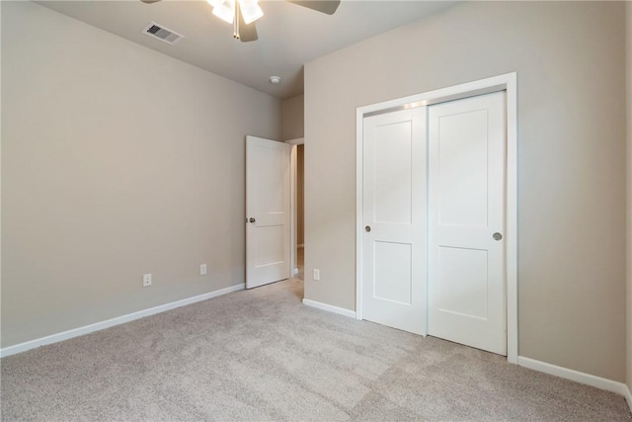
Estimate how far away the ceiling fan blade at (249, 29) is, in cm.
203.7
